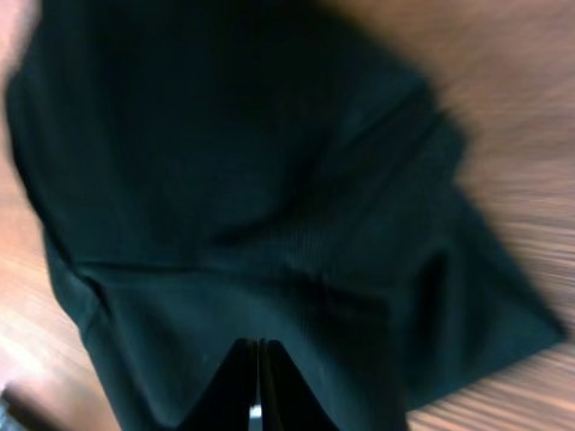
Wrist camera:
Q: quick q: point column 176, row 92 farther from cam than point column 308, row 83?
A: yes
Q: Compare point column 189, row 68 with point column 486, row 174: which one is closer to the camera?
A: point column 486, row 174
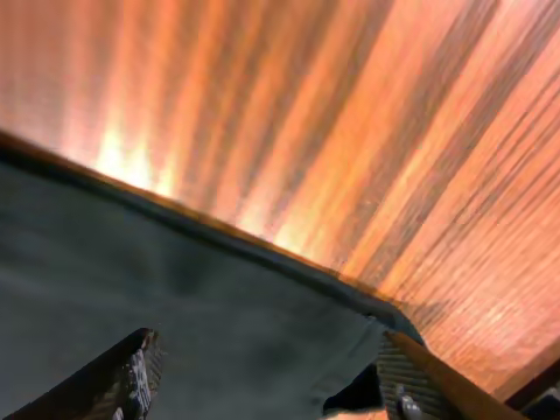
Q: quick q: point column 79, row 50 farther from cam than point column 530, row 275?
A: no
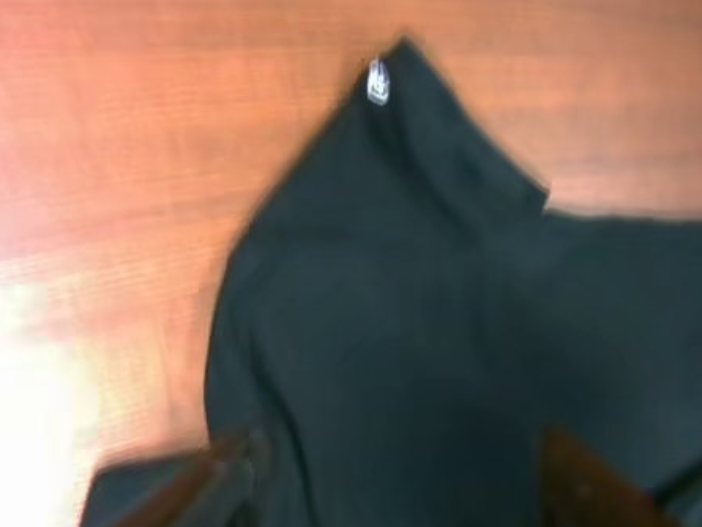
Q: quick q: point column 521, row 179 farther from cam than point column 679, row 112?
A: no
